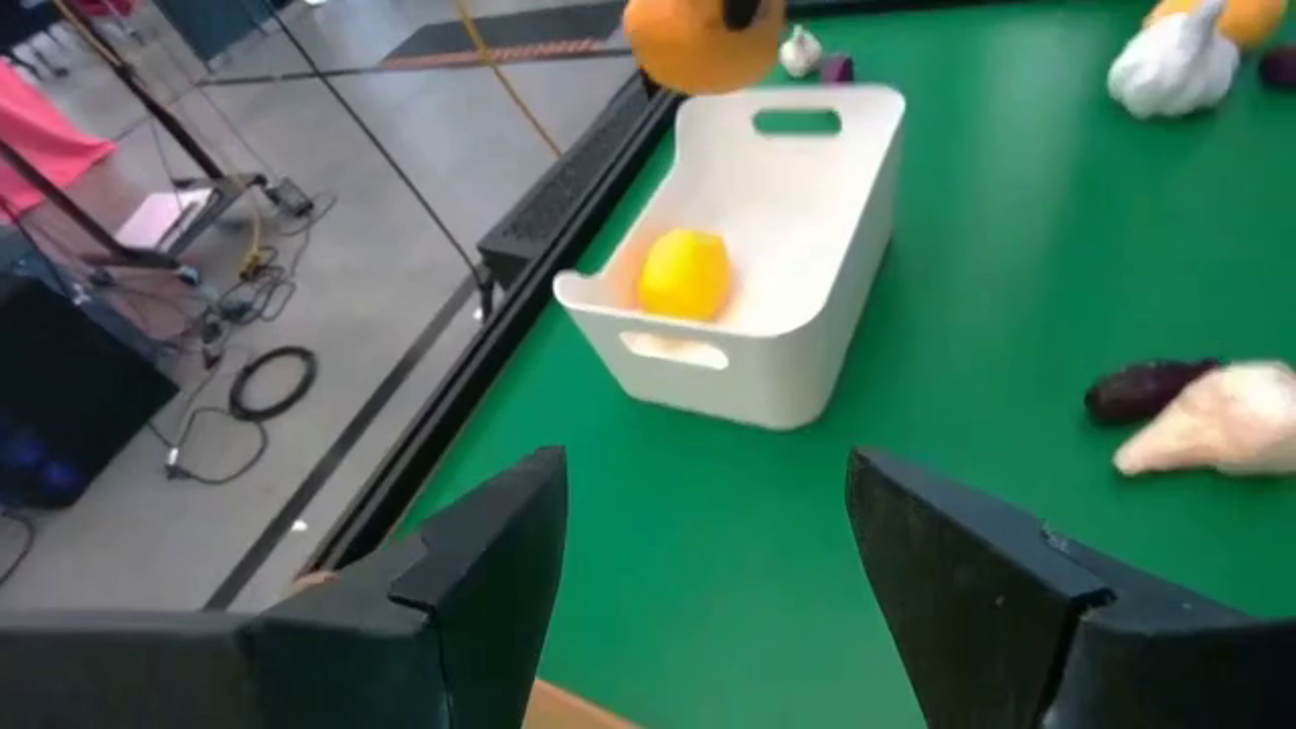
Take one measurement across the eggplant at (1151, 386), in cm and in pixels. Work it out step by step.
Actual size ≈ 5.7 cm
Endpoints: (1090, 412), (1217, 359)
Apparent size = √((1217 - 1090)² + (412 - 359)²) = 138 px
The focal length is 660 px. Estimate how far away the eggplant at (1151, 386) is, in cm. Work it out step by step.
Depth = focal length · actual size / apparent size = 660 · 5.7 / 138 = 27.3 cm
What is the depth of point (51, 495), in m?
1.83
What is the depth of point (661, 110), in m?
0.56
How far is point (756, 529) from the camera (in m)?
0.31
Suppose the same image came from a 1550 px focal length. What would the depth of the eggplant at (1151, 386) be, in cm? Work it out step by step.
Depth = focal length · actual size / apparent size = 1550 · 5.7 / 138 = 64.0 cm
